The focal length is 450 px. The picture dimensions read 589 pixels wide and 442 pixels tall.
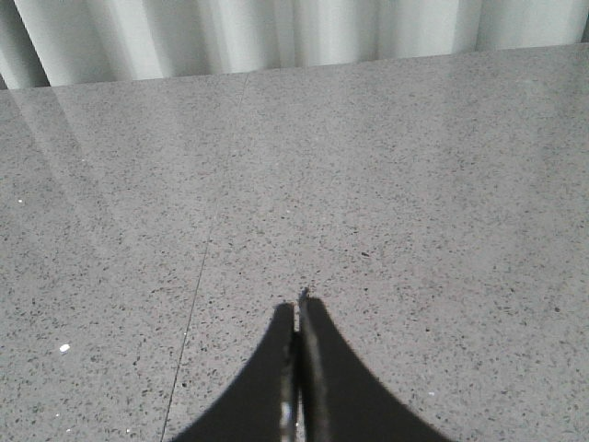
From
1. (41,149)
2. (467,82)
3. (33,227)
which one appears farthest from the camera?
(467,82)

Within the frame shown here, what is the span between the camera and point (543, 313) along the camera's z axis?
289 mm

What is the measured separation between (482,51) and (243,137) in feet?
1.241

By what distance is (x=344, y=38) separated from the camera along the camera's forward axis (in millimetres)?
606

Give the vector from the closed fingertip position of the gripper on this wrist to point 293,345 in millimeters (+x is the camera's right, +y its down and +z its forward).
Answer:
(-3, -5, -27)

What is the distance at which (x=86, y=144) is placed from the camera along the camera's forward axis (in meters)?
0.511

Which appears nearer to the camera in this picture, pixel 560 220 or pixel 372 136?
pixel 560 220

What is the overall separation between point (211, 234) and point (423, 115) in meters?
0.271

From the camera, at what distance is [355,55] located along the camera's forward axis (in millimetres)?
623

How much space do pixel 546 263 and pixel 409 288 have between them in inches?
3.87

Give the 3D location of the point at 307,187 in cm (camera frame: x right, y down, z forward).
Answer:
(1.5, -2.1, 41.2)

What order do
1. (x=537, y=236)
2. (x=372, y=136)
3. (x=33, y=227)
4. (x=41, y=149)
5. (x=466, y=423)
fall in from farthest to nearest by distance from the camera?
(x=41, y=149) > (x=372, y=136) > (x=33, y=227) > (x=537, y=236) > (x=466, y=423)

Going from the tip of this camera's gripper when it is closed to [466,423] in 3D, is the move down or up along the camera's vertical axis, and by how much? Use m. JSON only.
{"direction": "down", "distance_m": 0.081}

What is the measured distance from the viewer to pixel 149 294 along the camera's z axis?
330 millimetres

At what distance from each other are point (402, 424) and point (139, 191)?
40.4 cm

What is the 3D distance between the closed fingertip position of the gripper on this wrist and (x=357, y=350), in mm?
177

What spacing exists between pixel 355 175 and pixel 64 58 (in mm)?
451

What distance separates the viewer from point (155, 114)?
552 mm

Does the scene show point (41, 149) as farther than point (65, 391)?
Yes

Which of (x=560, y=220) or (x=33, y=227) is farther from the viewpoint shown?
(x=33, y=227)

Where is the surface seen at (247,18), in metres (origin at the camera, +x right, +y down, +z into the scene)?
(-0.057, -0.247, 0.589)

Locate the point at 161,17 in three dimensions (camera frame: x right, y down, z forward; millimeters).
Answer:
(-165, -245, 578)

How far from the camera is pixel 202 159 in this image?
465 mm

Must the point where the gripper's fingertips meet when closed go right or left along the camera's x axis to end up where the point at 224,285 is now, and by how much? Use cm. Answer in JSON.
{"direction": "left", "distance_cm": 5.2}

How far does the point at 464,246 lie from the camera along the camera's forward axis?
339mm

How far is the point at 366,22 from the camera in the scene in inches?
23.70

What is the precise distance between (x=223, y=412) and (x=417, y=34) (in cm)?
63.0
